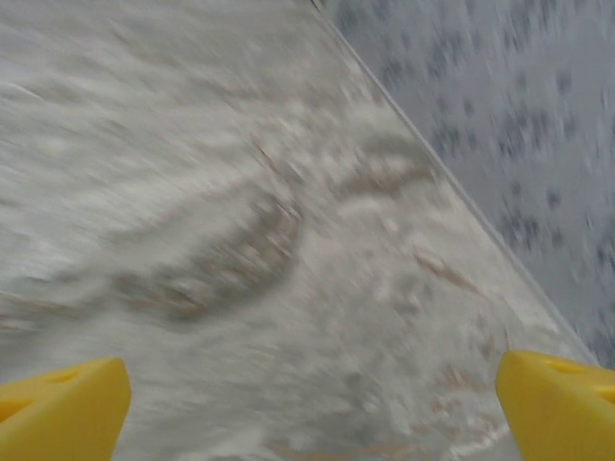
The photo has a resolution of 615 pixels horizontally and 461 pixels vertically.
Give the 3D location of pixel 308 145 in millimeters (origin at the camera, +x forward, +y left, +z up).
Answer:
(288, 0, 66)

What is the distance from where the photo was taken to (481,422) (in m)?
0.190

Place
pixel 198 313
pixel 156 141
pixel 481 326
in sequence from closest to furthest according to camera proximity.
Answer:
pixel 198 313
pixel 481 326
pixel 156 141

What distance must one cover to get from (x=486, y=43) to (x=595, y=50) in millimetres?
89

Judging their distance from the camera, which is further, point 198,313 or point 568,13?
point 568,13

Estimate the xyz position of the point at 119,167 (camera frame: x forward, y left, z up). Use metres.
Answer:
(0.236, 0.120, 0.040)

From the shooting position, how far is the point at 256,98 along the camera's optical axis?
308 mm

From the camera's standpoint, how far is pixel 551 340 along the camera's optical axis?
0.750 feet

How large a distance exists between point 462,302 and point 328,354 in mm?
96

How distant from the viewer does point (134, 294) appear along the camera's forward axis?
0.625ft

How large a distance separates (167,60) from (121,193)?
15.0cm

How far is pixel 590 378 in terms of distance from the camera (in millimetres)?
73

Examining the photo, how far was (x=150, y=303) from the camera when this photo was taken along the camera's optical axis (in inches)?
7.47

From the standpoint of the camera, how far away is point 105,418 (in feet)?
0.277

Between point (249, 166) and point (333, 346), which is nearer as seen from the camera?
point (333, 346)

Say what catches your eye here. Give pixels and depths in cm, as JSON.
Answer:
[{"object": "wall", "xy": [500, 116], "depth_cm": 32.5}]

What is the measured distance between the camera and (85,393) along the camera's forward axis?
0.077 meters

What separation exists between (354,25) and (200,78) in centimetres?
26.0
